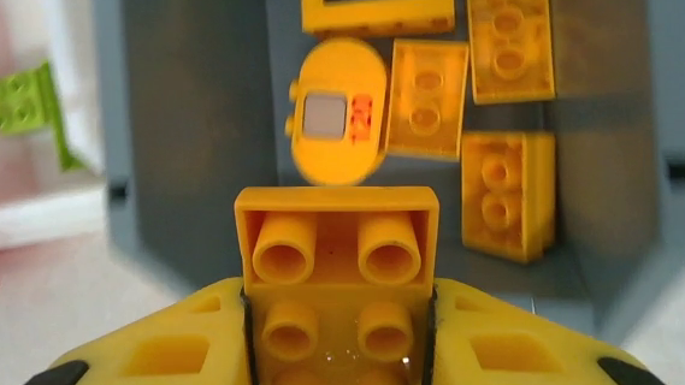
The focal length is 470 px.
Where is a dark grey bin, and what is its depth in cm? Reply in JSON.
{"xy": [205, 47], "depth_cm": 18.2}
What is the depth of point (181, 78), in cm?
16.5
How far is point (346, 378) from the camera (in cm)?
8.3
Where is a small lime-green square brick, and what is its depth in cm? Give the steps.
Location: (15, 95)
Edges: (10, 76), (23, 132)
Apparent size = sqrt((23 - 10)^2 + (132 - 76)^2) = 57 px
True size ≈ 3.1 cm
Depth = focal length * true size / apparent size = 470 * 3.1 / 57 = 25.6 cm
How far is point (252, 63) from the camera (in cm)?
21.8
